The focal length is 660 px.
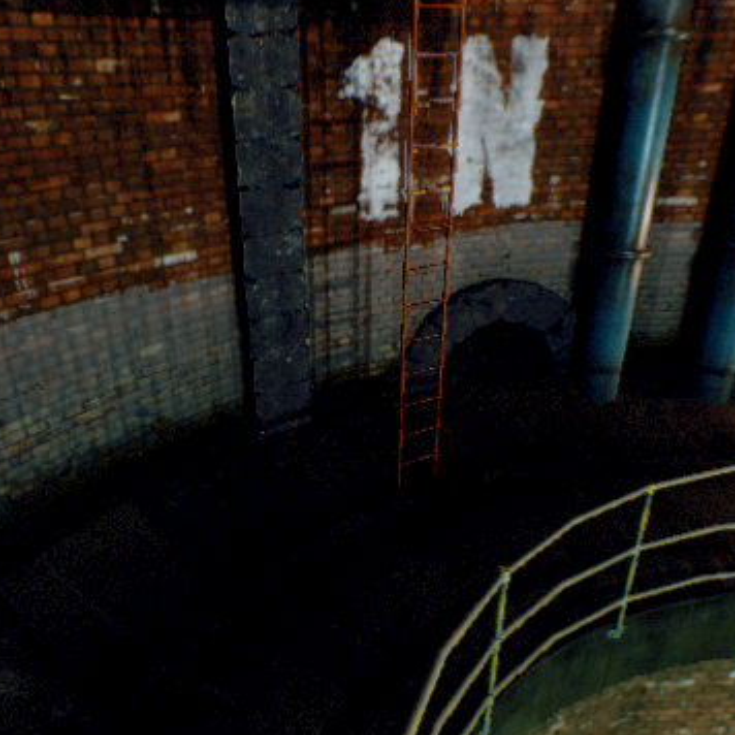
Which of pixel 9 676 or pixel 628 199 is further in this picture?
pixel 628 199

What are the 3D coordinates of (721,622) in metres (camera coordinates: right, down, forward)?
(2.78, 2.05, 5.47)

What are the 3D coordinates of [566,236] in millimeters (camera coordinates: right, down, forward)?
(2148, -1423, 7730)

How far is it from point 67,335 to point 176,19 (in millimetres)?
2543

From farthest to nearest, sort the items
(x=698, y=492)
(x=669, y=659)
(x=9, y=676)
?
(x=698, y=492) > (x=669, y=659) > (x=9, y=676)

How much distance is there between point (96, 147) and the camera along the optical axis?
4.82 metres

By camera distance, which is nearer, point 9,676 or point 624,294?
point 9,676

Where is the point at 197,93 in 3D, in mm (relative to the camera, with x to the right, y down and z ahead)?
(-1399, -2185, 5354)

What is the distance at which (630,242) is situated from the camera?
23.7 feet

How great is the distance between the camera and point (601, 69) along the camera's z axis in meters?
7.12

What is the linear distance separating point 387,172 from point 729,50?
3599 mm

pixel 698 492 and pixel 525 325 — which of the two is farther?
pixel 525 325

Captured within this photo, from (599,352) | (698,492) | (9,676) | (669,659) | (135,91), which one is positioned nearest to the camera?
(9,676)

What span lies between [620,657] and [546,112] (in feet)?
17.1

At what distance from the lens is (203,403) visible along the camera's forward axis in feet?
20.3

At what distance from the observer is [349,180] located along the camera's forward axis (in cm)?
654

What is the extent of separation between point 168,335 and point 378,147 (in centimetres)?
274

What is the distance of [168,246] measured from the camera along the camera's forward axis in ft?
18.0

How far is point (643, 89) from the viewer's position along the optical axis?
6736mm

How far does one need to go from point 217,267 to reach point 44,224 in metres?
1.63

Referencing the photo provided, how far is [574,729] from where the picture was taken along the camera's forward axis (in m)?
5.92

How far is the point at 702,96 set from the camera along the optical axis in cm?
735

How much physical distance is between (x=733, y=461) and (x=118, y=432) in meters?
6.19
